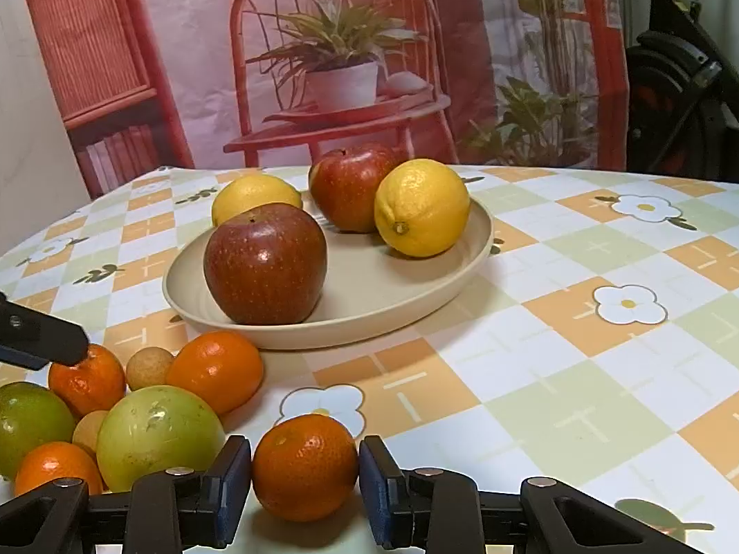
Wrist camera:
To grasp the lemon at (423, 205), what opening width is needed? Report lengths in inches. Best guess: 2.1 inches.
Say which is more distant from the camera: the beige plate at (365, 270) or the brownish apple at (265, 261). It would be the beige plate.
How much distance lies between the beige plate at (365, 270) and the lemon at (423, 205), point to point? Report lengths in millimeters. 55 millimeters or so.
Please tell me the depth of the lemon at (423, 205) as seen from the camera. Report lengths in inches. Looks like 10.6 inches.
